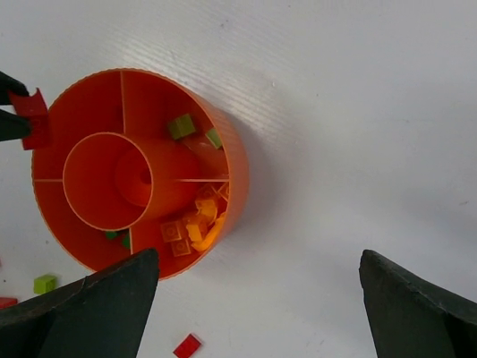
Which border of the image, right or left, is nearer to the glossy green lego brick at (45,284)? left
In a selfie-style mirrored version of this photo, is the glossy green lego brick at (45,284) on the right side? yes
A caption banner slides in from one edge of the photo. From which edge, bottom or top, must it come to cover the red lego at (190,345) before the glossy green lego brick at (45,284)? bottom
